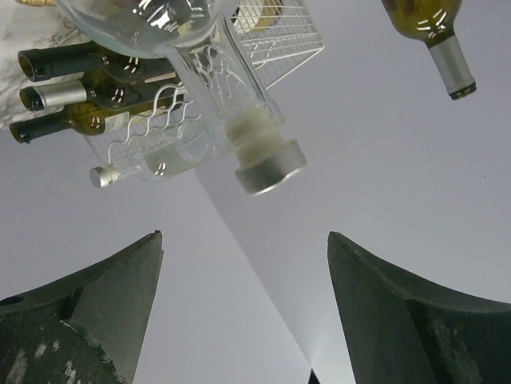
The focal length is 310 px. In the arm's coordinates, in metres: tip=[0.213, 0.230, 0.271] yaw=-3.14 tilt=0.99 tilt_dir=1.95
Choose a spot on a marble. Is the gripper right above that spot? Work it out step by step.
Marble: pixel (29, 27)
Spot straight below the gripper: (128, 45)
Error right in the picture ~ -0.123 m
Error up in the picture ~ -0.209 m (as if seen from straight overhead; perspective puts the point's pixel above the landing spot)
Picture right, in the arm's axes = (cos(yaw), sin(yaw)) = (cos(-3.14), sin(-3.14)) = (-1.000, -0.002)
Picture up, in the arm's axes = (-sin(yaw), cos(yaw)) = (0.002, -1.000)
Move = error right * picture right + error up * picture up = -0.123 * (-1.000, -0.002) + (-0.209) * (0.002, -1.000) = (0.123, 0.209) m
Target = tip + move = (0.213, 0.230) + (0.123, 0.209) = (0.336, 0.439) m
Length of the move = sqrt(0.123**2 + 0.209**2) = 0.243 m
Lined up (within 0.02 m)? 0.243 >= 0.02, so no
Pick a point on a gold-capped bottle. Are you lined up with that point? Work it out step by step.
Gold-capped bottle: pixel (425, 20)
Spot straight below the gripper: (128, 45)
Error right in the picture ~ 0.252 m
Error up in the picture ~ -0.231 m (as if seen from straight overhead; perspective puts the point's pixel above the landing spot)
Picture right, in the arm's axes = (cos(yaw), sin(yaw)) = (cos(-3.14), sin(-3.14)) = (-1.000, -0.002)
Picture up, in the arm's axes = (-sin(yaw), cos(yaw)) = (0.002, -1.000)
Move = error right * picture right + error up * picture up = 0.252 * (-1.000, -0.002) + (-0.231) * (0.002, -1.000) = (-0.252, 0.230) m
Target = tip + move = (0.213, 0.230) + (-0.252, 0.230) = (-0.039, 0.460) m
Length of the move = sqrt((-0.252)**2 + 0.230**2) = 0.341 m
Lined up (within 0.02 m)? 0.341 >= 0.02, so no
